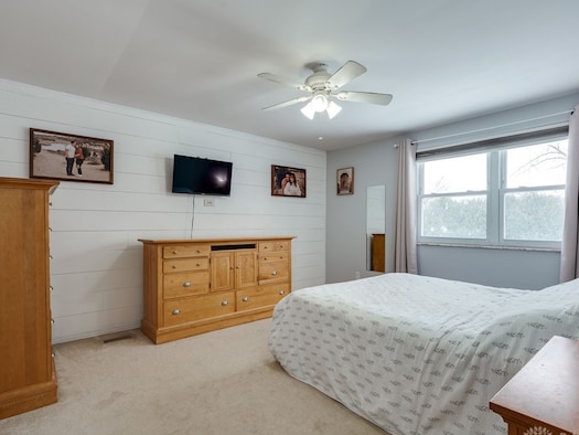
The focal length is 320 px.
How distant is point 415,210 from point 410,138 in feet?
3.22

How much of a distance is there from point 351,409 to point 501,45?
2.67 m

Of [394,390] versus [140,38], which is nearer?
[394,390]

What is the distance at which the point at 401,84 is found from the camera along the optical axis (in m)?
2.88

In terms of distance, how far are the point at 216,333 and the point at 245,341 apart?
0.41 m

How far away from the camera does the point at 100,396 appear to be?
84.1 inches

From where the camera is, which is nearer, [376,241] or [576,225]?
[576,225]

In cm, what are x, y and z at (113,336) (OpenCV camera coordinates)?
(-180, 121, 324)

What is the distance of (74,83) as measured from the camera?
2880 mm

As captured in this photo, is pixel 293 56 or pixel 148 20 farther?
pixel 293 56

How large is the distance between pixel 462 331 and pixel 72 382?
266cm

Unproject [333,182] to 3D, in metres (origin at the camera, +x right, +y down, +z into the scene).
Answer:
(0.75, -0.59, 5.39)

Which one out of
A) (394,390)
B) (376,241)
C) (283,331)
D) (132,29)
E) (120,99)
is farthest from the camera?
(376,241)

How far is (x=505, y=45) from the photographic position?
88.4 inches

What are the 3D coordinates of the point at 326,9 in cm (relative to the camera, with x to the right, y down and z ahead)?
(22, -123, 188)

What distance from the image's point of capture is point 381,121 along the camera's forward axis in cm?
392

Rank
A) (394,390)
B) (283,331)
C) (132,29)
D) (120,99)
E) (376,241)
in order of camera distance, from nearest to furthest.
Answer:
(394,390), (132,29), (283,331), (120,99), (376,241)

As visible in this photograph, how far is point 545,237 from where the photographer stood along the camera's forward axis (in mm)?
3252

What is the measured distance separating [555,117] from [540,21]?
5.27ft

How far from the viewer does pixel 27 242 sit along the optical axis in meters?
2.00

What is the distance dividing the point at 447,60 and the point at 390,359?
7.28ft

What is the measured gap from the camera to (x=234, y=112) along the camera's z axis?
3620 millimetres

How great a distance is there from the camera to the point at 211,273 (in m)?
3.48
